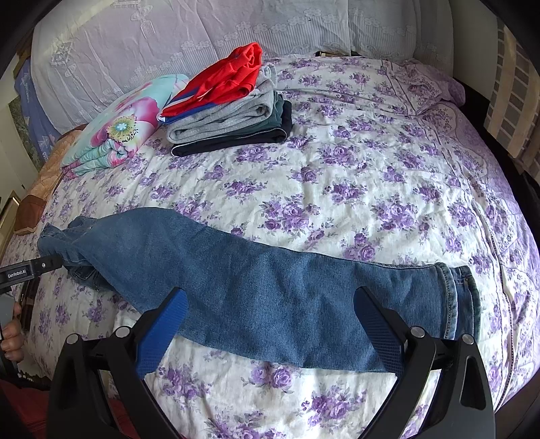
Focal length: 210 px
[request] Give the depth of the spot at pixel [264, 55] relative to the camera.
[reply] 51.0 centimeters.
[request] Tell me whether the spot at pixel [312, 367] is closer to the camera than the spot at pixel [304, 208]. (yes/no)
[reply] Yes.
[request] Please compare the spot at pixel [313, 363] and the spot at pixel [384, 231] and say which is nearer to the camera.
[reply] The spot at pixel [313, 363].
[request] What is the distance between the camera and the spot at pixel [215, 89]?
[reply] 31.4 centimeters.
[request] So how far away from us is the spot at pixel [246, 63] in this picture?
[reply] 28.1 centimeters.
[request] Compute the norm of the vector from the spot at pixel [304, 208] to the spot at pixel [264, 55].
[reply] 59.9 centimeters.
